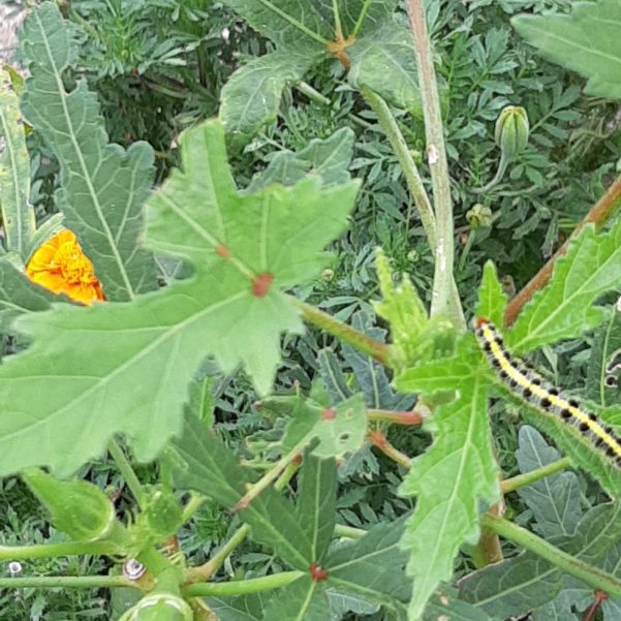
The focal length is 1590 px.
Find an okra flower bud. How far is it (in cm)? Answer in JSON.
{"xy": [74, 507], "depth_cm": 34.6}
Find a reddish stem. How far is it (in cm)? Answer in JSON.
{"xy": [591, 216], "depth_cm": 34.7}
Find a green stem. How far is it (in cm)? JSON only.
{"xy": [575, 566], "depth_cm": 35.6}
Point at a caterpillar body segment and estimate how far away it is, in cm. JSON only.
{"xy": [550, 397], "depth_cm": 34.1}
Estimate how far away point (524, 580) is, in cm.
38.5
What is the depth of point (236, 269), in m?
0.308
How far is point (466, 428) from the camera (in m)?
0.322
